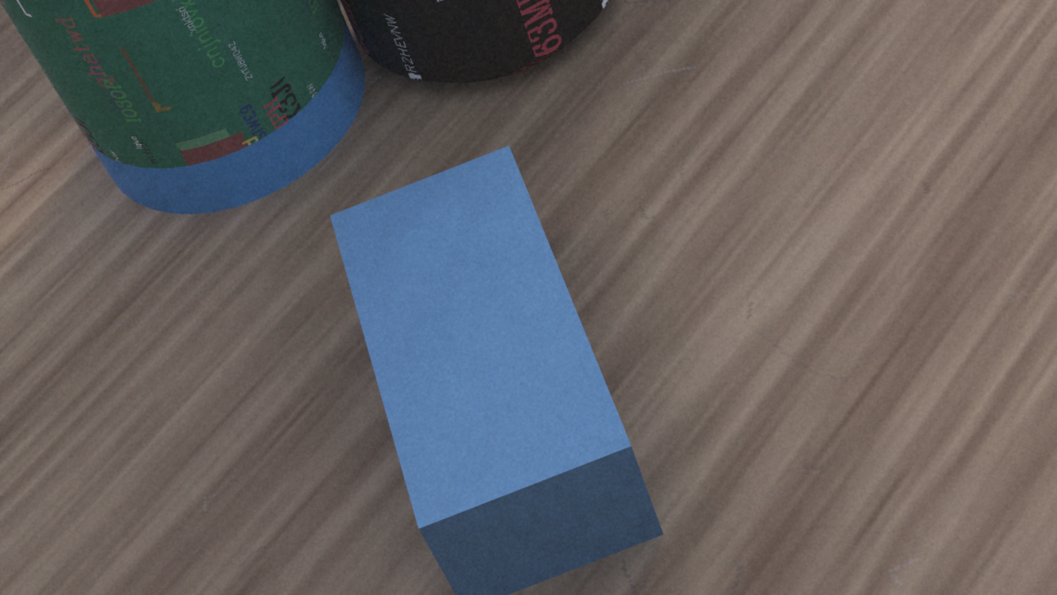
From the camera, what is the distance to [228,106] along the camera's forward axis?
1.180 ft

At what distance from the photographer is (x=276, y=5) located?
0.35 metres

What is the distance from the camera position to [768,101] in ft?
1.18

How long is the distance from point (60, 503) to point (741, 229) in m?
0.14

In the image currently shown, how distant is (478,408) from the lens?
291 millimetres

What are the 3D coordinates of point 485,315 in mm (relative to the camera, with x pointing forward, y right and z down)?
(304, -8, 3)

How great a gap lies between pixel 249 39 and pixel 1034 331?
0.17 meters

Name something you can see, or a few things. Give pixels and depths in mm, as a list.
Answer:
- block [490, 381]: 294 mm

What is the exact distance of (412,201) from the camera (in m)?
0.33

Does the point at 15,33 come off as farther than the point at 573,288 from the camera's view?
Yes

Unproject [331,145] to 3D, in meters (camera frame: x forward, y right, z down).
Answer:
(0.383, -0.044, -0.034)

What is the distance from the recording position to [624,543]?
0.30m

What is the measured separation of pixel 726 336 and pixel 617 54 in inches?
3.38

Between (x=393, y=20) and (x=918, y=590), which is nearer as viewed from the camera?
(x=918, y=590)

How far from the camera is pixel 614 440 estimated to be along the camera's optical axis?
0.28 meters

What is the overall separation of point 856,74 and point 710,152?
0.115 ft

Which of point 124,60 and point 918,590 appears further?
point 124,60

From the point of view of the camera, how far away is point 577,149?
0.36 m
